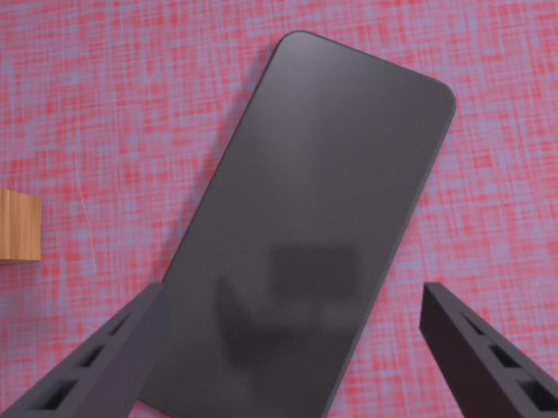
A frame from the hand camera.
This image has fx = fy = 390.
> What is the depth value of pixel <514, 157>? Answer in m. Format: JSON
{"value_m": 0.149}
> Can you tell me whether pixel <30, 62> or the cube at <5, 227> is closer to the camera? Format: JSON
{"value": "cube at <5, 227>"}
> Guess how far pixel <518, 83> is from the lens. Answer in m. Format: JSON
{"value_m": 0.153}
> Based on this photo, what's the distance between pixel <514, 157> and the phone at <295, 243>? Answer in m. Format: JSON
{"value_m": 0.092}
